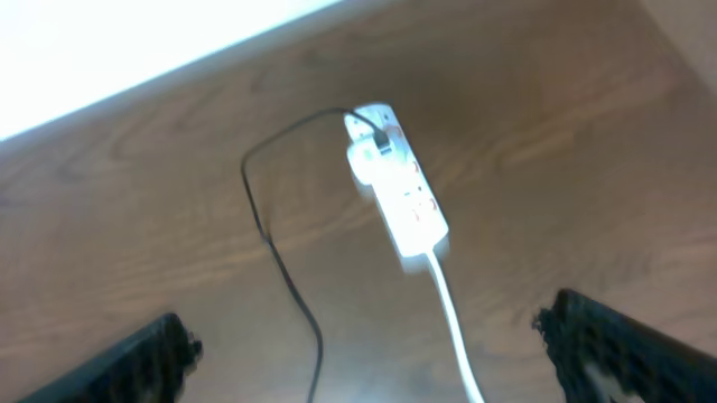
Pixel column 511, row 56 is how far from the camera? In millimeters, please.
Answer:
The estimated depth of pixel column 511, row 56 from the camera is 515 mm.
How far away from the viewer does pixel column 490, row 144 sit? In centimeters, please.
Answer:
From the viewpoint of this photo, pixel column 490, row 144 is 48.4 cm away.
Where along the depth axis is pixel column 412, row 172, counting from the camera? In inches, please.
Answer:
From where the picture was taken, pixel column 412, row 172 is about 18.3 in away.
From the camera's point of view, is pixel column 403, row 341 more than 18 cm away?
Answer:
yes
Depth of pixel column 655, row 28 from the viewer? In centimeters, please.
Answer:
From where the picture was taken, pixel column 655, row 28 is about 49.8 cm away.
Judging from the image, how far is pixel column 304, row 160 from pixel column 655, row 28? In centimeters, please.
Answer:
In the real scene, pixel column 304, row 160 and pixel column 655, row 28 are separated by 52.0 cm, point to point.
